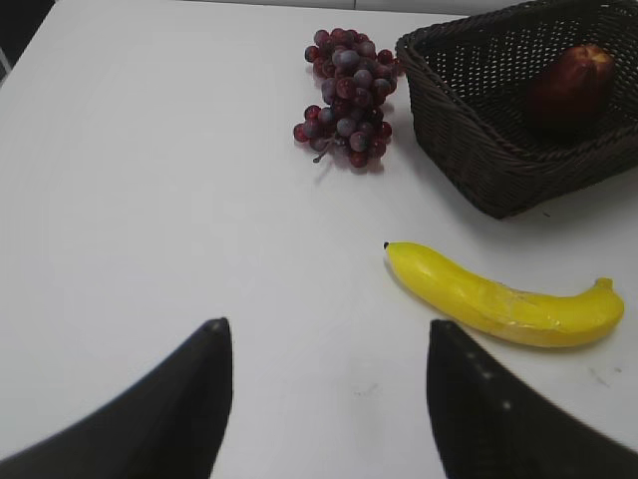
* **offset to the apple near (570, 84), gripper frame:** right: 22.3 cm, up: 3.2 cm, forward: 36.7 cm
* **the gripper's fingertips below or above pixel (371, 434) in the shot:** above
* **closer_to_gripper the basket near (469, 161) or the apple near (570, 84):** the basket
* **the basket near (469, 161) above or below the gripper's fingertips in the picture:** above
